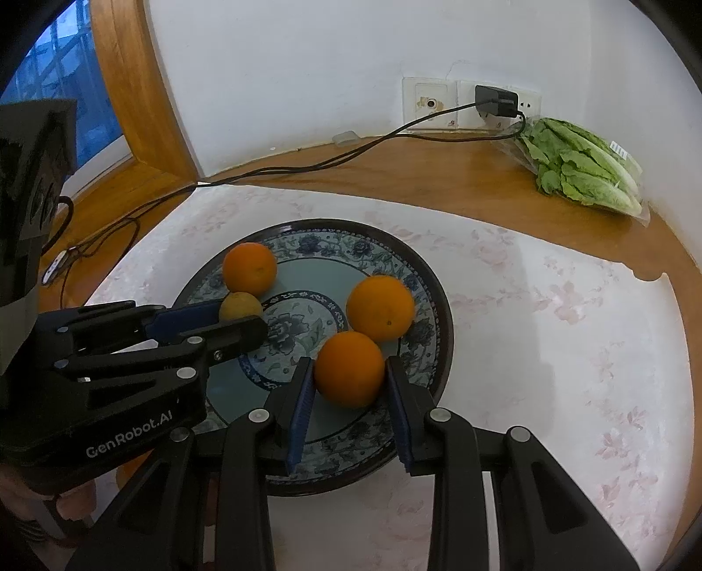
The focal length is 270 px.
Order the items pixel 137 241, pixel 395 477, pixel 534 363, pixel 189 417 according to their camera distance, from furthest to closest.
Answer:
pixel 137 241 → pixel 534 363 → pixel 395 477 → pixel 189 417

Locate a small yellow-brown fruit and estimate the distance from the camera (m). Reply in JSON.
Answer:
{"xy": [240, 305], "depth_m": 0.139}

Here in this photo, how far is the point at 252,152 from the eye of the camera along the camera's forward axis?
355 mm

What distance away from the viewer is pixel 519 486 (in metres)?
0.04

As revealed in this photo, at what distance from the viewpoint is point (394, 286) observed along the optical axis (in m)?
0.13

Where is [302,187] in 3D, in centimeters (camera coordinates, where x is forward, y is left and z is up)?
(28.3, 5.5, 12.1)

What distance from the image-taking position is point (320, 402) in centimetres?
12.6

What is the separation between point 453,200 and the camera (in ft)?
0.78

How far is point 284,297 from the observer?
0.17 meters

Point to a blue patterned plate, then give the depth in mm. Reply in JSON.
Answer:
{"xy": [306, 272], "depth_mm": 181}

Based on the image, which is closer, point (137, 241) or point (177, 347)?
point (177, 347)

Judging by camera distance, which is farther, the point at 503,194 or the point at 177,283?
the point at 503,194

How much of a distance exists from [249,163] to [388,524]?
44.6 centimetres

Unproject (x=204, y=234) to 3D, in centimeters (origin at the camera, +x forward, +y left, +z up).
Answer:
(24.3, 15.1, 6.2)

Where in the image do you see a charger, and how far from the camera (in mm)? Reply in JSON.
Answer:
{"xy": [496, 102], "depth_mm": 263}

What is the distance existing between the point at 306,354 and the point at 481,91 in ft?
1.40

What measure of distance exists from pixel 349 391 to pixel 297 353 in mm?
50

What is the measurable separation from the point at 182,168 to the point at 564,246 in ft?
1.64

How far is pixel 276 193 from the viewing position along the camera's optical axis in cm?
28.0

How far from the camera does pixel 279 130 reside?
1.106 feet
